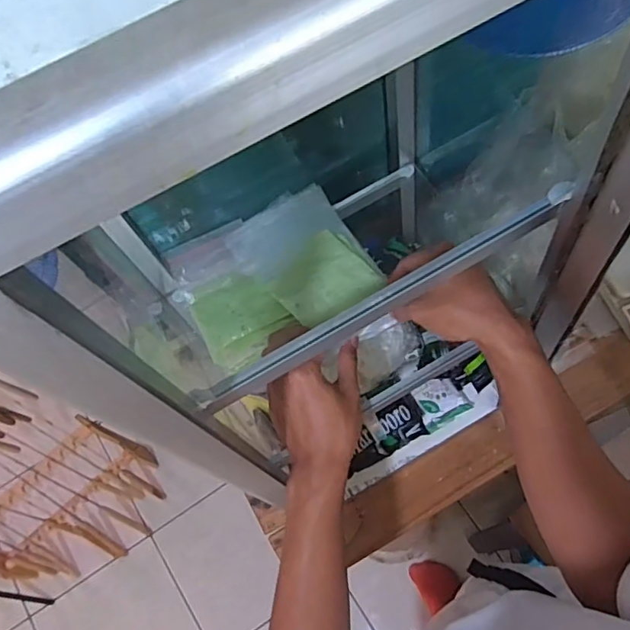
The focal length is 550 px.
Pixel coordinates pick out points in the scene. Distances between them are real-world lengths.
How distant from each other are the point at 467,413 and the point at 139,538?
1.208 metres

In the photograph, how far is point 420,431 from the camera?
2.414 ft

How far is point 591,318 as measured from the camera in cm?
81.3

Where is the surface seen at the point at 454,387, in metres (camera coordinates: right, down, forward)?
(0.196, 0.103, 0.749)

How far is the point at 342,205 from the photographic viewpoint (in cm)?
67.1

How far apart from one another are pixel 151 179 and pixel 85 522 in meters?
1.593

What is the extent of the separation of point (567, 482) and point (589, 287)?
161 millimetres

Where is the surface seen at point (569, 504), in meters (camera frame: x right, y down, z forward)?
(0.211, 0.157, 0.426)

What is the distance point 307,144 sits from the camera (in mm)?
718

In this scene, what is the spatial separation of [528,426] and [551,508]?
0.236 ft

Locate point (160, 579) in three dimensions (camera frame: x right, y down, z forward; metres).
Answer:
(-0.435, 0.748, 1.518)

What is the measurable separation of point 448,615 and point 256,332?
40.7 centimetres

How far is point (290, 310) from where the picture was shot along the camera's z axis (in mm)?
583

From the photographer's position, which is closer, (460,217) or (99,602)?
(460,217)

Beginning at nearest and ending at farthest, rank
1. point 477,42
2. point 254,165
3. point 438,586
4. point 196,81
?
point 196,81
point 477,42
point 254,165
point 438,586

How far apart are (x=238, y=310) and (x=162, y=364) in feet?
0.922

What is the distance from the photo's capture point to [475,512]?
4.724 ft

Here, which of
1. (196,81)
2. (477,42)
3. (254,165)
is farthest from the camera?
(254,165)

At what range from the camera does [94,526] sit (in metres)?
1.532

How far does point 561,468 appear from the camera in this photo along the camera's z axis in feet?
1.417

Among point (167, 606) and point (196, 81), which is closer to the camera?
point (196, 81)

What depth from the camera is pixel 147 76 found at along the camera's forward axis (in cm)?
16.4
